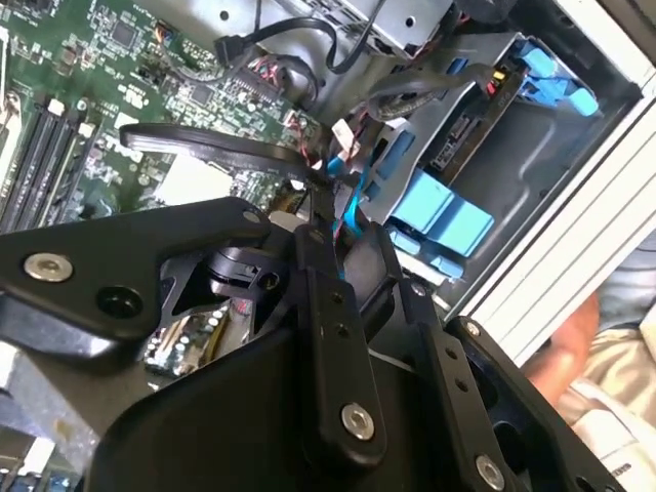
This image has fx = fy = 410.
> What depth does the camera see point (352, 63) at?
Around 9.1 in.
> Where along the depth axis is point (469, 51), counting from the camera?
Looks like 8.1 in.
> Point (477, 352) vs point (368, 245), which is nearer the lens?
Should be point (477, 352).
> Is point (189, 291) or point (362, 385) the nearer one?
Point (362, 385) sits closer.
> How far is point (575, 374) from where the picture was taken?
I'd say 25.1 in.
